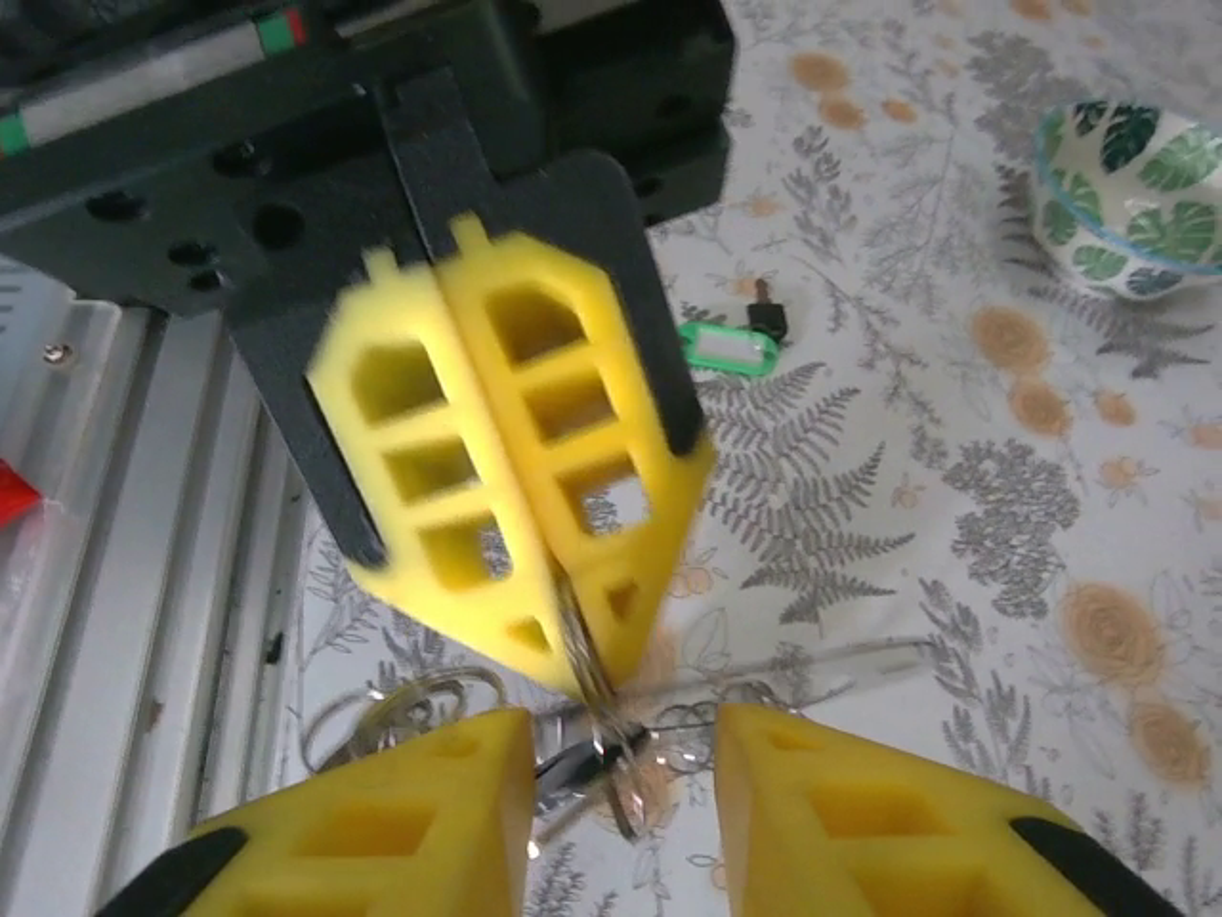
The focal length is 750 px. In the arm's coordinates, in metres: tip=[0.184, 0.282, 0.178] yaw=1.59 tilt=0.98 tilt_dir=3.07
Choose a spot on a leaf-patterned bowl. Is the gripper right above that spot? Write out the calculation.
Leaf-patterned bowl: at (1127, 209)
Spot straight below the gripper: (551, 839)
Offset right in the image ≈ 0.301 m
Offset up in the image ≈ 0.301 m
Image right, in the arm's axes = (cos(yaw), sin(yaw)) = (cos(1.59), sin(1.59)) = (-0.019, 1.000)
Image up, in the arm's axes = (-sin(yaw), cos(yaw)) = (-1.000, -0.019)
Move = offset right × image right + offset up × image up = 0.301 × (-0.019, 1.000) + 0.301 × (-1.000, -0.019) = (-0.307, 0.295) m
Target = tip + move = (0.184, 0.282) + (-0.307, 0.295) = (-0.123, 0.577) m
Length of the move = √((-0.307)² + 0.295²) = 0.426 m
Lined up (within 0.02 m)? 0.426 ≥ 0.02, so no
